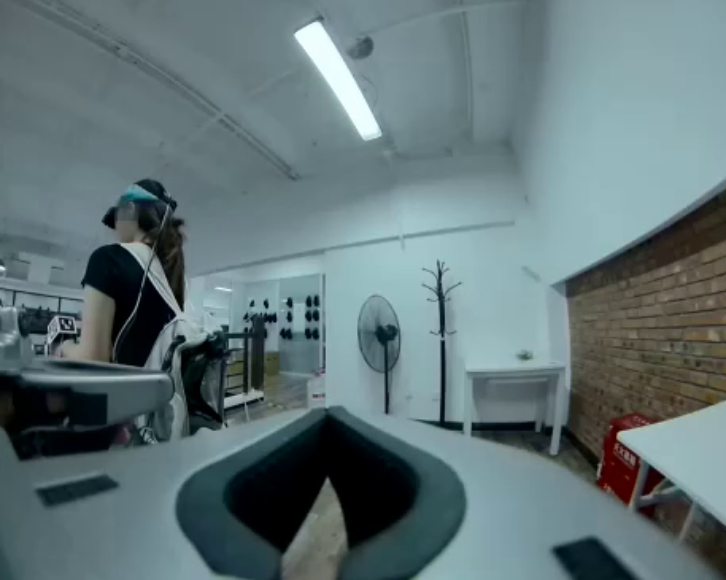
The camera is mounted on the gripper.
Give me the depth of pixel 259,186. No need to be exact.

374cm.

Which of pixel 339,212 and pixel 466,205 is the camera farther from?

Pixel 339,212.

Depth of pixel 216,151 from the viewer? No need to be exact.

273cm.

